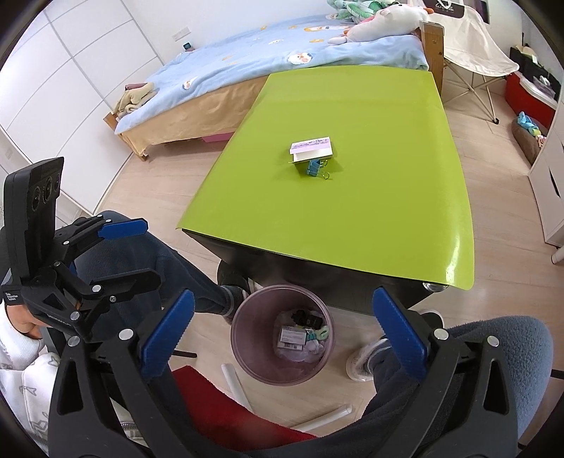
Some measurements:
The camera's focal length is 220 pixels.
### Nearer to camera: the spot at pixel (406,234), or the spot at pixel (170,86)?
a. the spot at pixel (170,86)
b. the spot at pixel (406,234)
b. the spot at pixel (406,234)

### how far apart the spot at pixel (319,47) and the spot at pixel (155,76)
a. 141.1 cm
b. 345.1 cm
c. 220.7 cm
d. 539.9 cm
a. 141.1 cm

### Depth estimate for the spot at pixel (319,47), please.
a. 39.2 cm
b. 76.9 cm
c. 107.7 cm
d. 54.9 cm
d. 54.9 cm

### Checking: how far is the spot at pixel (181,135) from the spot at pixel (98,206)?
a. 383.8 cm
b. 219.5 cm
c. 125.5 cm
c. 125.5 cm

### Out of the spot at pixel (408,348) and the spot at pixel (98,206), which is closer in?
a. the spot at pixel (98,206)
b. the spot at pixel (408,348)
b. the spot at pixel (408,348)

